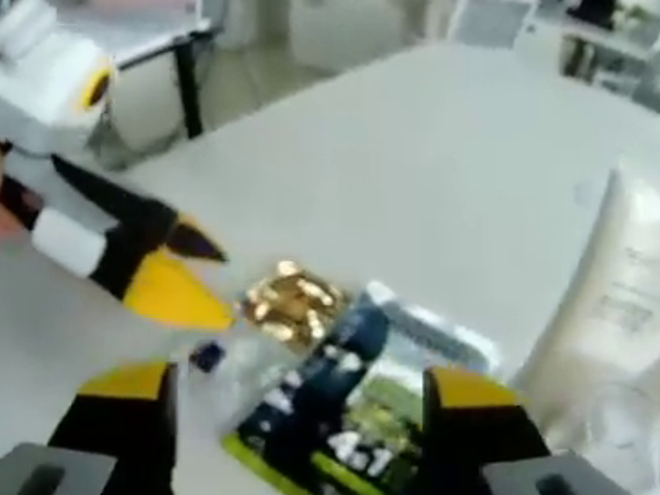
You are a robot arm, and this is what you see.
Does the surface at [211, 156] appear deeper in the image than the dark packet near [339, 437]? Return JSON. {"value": true}
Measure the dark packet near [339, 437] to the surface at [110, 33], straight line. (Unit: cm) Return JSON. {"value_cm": 55.2}
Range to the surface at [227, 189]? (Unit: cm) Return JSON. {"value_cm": 38.5}
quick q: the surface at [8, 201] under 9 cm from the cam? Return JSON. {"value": false}
